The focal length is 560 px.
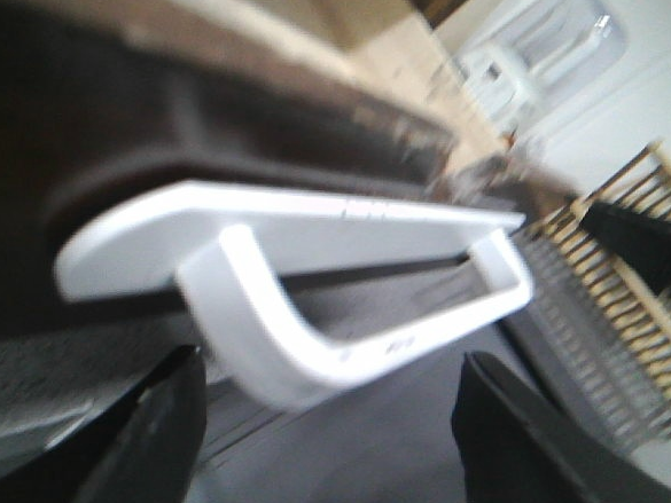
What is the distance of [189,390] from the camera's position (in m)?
0.097

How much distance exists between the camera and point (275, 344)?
0.088 meters

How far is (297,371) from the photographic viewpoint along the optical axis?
9.0cm

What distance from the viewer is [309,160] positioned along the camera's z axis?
0.094m

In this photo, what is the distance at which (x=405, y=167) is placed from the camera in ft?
0.394

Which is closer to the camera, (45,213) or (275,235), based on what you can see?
(45,213)

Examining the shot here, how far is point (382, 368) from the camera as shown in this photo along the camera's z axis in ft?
0.341

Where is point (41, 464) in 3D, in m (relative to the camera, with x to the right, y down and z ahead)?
(-0.036, 0.026, 0.072)

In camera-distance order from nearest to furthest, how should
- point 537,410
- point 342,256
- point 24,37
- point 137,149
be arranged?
point 24,37 < point 137,149 < point 537,410 < point 342,256

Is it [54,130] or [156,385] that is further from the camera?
[156,385]

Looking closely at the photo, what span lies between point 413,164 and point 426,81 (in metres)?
0.227

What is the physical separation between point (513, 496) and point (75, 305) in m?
0.079

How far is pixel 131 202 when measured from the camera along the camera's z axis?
76 millimetres

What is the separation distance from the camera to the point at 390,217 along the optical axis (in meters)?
0.131

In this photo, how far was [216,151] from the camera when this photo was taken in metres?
0.077

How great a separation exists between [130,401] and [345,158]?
2.08 inches

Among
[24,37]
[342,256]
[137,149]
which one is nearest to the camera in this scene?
[24,37]

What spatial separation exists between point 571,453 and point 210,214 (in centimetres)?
6.1

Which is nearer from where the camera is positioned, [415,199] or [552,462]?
[552,462]

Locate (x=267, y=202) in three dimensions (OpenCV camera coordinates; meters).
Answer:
(-0.011, -0.008, 0.092)

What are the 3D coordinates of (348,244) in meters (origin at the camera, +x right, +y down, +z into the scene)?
(0.003, -0.002, 0.133)

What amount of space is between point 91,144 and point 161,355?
216mm

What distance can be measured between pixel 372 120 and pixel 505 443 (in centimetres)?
5.7
